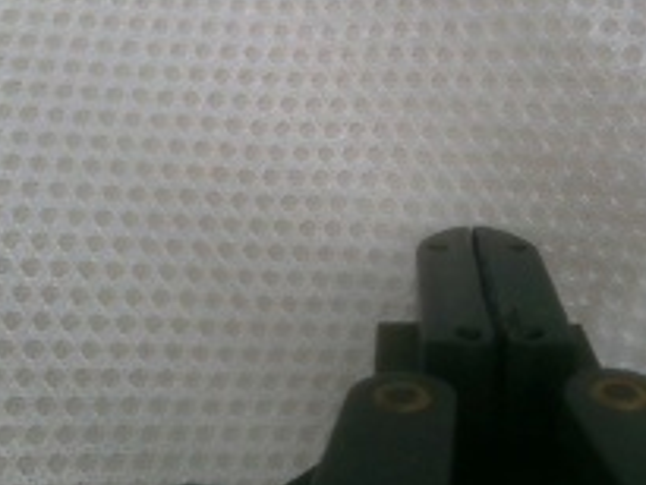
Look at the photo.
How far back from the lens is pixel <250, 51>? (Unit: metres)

0.14

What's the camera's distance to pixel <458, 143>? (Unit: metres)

0.12

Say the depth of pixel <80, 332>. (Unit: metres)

0.13

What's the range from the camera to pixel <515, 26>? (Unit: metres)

0.13

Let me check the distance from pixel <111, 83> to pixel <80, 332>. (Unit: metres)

0.05

